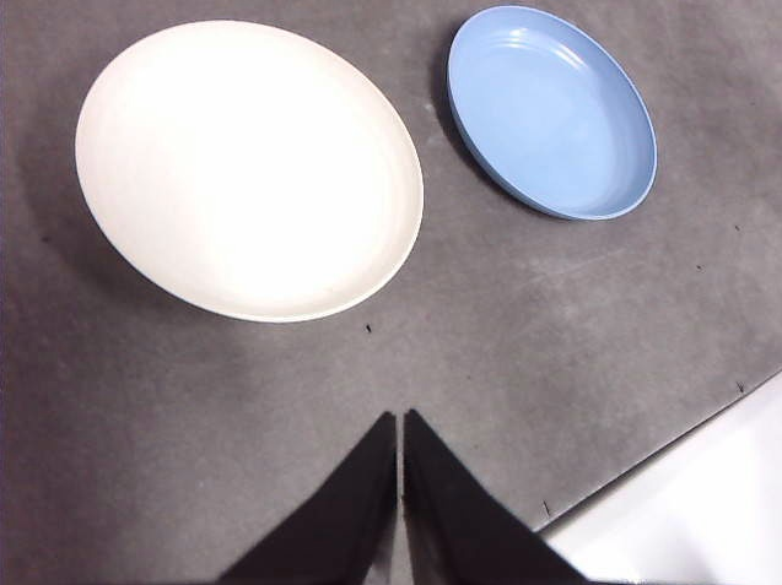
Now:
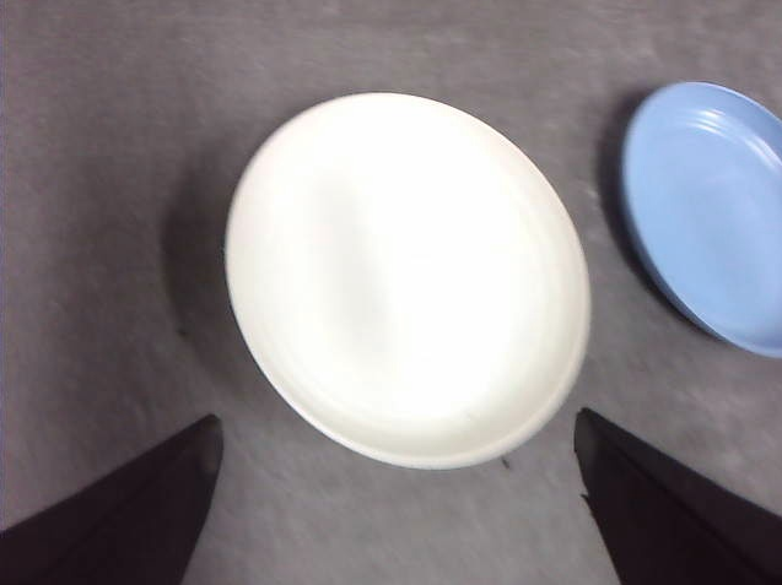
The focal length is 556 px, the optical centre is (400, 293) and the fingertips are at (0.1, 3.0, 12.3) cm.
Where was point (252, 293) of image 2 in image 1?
[105, 195]
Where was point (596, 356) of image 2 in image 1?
[442, 238]
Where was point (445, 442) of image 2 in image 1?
[305, 306]
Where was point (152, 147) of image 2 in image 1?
[3, 84]
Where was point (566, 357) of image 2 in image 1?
[409, 232]
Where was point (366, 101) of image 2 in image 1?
[201, 27]
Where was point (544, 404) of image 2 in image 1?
[392, 269]
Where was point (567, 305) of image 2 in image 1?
[408, 192]
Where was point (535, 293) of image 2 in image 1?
[380, 186]
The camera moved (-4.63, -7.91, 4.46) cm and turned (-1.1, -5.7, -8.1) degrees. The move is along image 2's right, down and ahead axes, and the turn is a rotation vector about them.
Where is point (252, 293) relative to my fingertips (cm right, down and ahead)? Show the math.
Match in image 1: (105, 195)
Lens distortion: small
With the camera's turn undone = (105, 195) rotated by (1.1, 5.7, 8.1) degrees = (188, 153)
Shift in y = 153 − 293 = -140 px
Pixels from centre = 153 − 293 = -140 px
Depth = (focal length × move down − pixels from centre × move ahead) / shift = (556 × (-7.91) − (-140) × 4.46) / (-140) = (-4397.96 − (-624.4)) / (-140) = -3773.56 / (-140) = 27.0 cm
Right of the camera = (x − centre x) × depth / focal length = (252 − 400) × 27.0 / 556 = -7.2 cm
Down from the camera = (y − centre y) × depth / focal length = (293 − 293) × 27.0 / 556 = 0.0 cm
From the fingertips = (right, down, depth) − fingertips = (-7.2, 0.0, 27.0) − (0.1, 3.0, 12.3) = (-7.3, -3.0, 14.7) cm
Would closing now pinch that exact spot? no
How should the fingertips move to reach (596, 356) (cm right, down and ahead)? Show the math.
Match in image 1: (442, 238)
Lens distortion: small
With the camera's turn undone = (442, 238) rotated by (1.1, 5.7, 8.1) degrees = (506, 237)
Shift in y = 237 − 356 = -119 px
Pixels from centre = 237 − 293 = -56 px
Depth = (focal length × move down − pixels from centre × move ahead) / shift = (556 × (-7.91) − (-56) × 4.46) / (-119) = (-4397.96 − (-249.76)) / (-119) = -4148.2 / (-119) = 34.9 cm
Right of the camera = (x − centre x) × depth / focal length = (596 − 400) × 34.9 / 556 = 12.3 cm
Down from the camera = (y − centre y) × depth / focal length = (356 − 293) × 34.9 / 556 = 4.0 cm
From the fingertips = (right, down, depth) − fingertips = (12.3, 4.0, 34.9) − (0.1, 3.0, 12.3) = (12.2, 1.0, 22.6) cm
Would closing now pinch that exact spot? no
